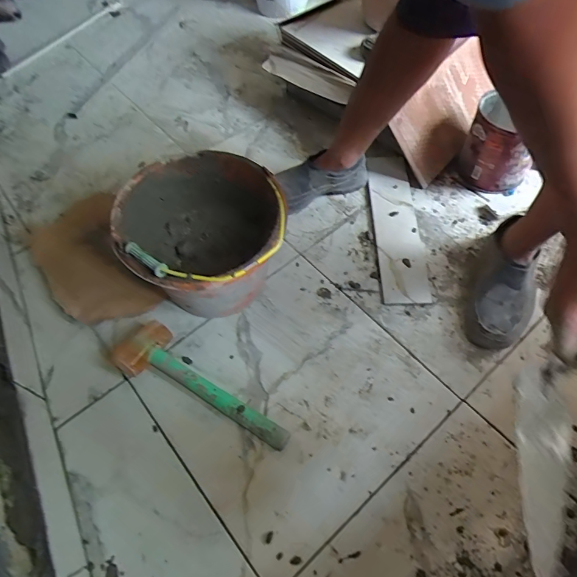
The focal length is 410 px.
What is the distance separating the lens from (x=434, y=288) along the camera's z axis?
2.581 feet

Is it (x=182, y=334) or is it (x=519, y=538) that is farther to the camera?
(x=182, y=334)

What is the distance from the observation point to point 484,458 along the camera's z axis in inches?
24.56

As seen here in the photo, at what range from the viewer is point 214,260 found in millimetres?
797

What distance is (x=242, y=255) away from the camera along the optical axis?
0.835 m

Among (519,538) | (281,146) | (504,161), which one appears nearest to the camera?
(519,538)

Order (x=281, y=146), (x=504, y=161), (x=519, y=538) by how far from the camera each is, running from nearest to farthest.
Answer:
(x=519, y=538), (x=504, y=161), (x=281, y=146)

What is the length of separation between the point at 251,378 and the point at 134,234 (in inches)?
12.75

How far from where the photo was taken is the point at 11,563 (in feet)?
1.456

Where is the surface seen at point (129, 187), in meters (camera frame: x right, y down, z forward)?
(-0.269, -0.171, 0.693)

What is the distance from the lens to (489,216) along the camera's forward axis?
34.42 inches

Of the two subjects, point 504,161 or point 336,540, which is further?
point 504,161

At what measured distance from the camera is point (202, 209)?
748mm

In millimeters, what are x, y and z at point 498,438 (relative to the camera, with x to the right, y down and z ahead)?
(326, 234, 637)

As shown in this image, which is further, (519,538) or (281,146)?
(281,146)

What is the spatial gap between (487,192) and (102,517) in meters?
0.955

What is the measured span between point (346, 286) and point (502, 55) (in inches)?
19.23

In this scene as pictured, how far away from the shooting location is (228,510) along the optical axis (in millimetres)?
608

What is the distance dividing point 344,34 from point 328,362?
87.0 cm

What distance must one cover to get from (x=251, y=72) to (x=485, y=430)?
1119 mm

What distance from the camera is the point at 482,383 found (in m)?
0.689

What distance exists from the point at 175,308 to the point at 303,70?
699mm

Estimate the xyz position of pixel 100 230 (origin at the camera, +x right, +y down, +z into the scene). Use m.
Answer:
(-0.431, -0.131, 0.935)
